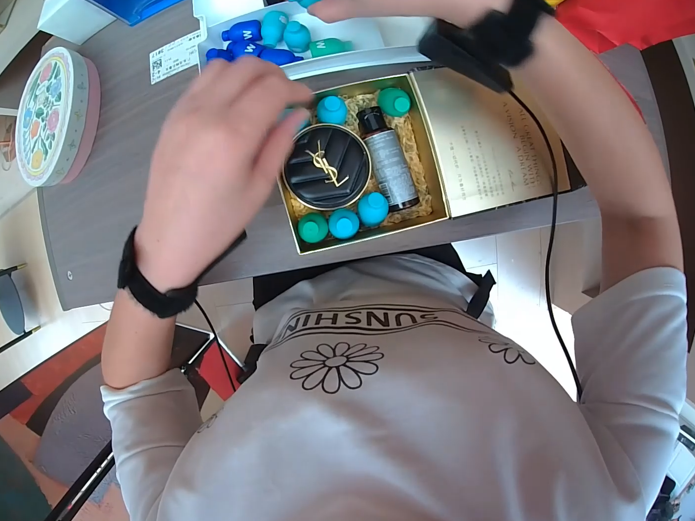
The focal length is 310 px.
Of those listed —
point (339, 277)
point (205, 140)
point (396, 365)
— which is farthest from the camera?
point (339, 277)

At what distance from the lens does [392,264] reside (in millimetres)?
399

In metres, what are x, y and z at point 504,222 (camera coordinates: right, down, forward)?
(0.174, -0.041, 0.304)

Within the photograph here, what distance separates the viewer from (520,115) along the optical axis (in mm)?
217

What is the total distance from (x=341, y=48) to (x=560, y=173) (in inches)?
9.25

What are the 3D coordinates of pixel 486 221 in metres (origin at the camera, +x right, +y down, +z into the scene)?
(0.150, -0.041, 0.302)

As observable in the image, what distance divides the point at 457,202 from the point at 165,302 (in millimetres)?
231

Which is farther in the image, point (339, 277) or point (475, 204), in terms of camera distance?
point (339, 277)

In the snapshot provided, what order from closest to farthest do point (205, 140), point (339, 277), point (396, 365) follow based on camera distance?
point (205, 140) < point (396, 365) < point (339, 277)

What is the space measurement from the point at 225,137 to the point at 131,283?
0.343 feet

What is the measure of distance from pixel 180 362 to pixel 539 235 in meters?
1.321

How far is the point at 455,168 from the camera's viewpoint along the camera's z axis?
232mm

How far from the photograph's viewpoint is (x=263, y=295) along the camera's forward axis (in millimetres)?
438

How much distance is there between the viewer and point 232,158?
5.07 inches

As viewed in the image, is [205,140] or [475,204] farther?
[475,204]

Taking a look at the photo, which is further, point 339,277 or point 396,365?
point 339,277

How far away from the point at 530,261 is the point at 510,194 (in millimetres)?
942

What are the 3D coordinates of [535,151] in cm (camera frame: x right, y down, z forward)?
(17.2, -9.8, 22.4)

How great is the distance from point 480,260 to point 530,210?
0.751 metres

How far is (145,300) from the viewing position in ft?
0.527

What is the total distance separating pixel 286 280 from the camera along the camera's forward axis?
0.416 metres

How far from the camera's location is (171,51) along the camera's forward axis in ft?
0.843

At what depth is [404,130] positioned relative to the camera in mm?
260
